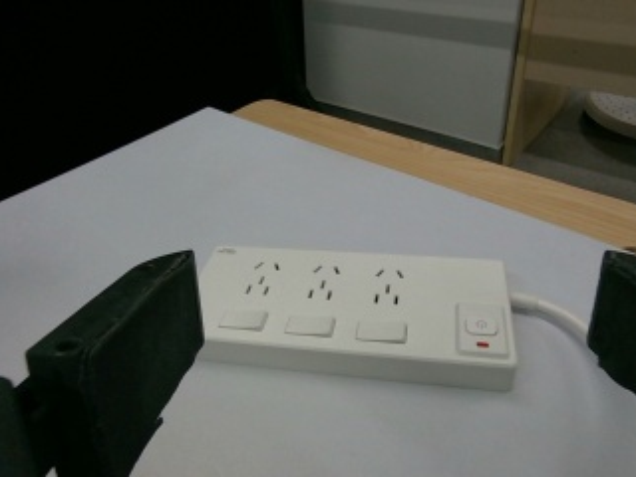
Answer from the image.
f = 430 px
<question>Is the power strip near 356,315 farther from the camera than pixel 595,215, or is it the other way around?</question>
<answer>pixel 595,215</answer>
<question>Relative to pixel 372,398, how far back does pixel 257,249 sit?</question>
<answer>8 centimeters</answer>
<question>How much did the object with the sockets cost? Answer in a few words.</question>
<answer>Can't tell from the photo</answer>
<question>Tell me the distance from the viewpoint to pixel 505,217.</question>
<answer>36 centimeters</answer>
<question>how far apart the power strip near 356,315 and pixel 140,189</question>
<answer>31 centimeters</answer>
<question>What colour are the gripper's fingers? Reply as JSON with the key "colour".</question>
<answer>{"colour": "black"}</answer>
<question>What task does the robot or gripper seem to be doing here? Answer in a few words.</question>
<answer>Reaching toward a power strip</answer>
